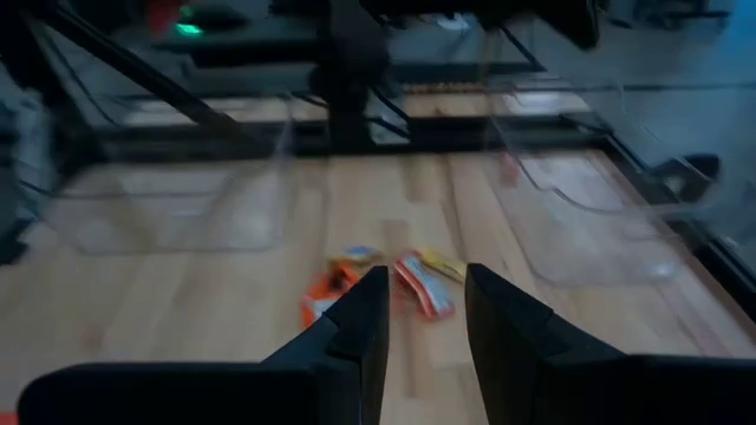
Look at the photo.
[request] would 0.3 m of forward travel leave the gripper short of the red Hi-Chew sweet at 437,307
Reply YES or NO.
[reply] NO
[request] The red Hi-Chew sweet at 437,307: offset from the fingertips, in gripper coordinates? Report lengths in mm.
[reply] 39 mm to the right, 139 mm down, 191 mm forward
